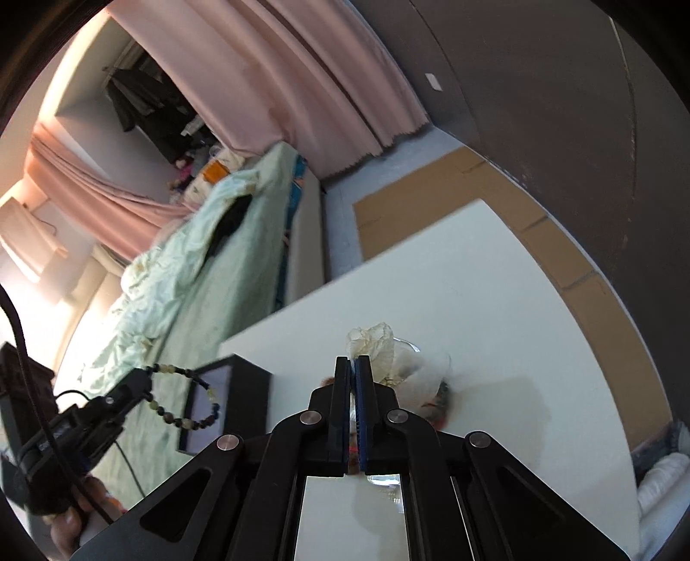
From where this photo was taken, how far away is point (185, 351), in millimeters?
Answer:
487 mm
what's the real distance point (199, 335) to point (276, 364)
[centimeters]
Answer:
29.5 cm
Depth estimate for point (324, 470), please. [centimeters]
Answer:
6.5 cm
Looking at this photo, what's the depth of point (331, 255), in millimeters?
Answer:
1156 mm
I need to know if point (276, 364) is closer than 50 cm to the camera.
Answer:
Yes
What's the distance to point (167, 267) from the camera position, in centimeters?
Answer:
102.5 cm
